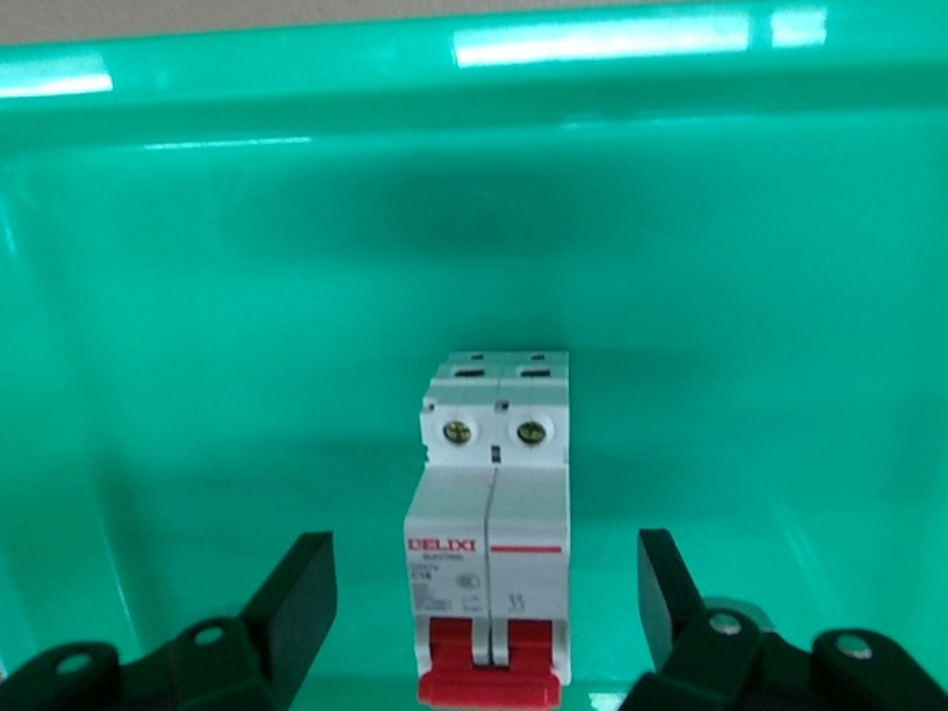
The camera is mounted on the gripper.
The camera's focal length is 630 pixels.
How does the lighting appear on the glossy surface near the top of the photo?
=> Bright white reflections of light are visible on the glossy surface near the top.
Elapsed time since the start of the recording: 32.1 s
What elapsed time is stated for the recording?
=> The stated elapsed time since the start of the recording is 32.1 s.
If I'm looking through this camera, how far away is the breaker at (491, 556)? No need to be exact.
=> roughly 0.14 m
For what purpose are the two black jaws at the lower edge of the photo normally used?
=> Gripping and holding objects.
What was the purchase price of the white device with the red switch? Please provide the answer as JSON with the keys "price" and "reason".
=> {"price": null, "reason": "The purchase price cannot be determined from the photo."}
